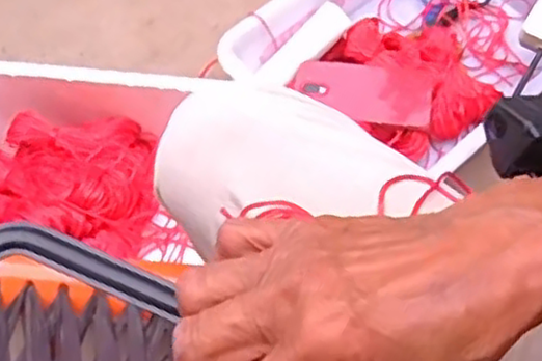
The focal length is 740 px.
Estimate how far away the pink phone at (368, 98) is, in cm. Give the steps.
Edges: (289, 86), (430, 101)
Physical size across the view ≈ 17.1 cm
Apparent size = √((430 − 289)² + (101 − 86)²) = 142 px
Distance from the camera = focal length × physical size / apparent size = 740 × 17.1 / 142 = 89.1 cm
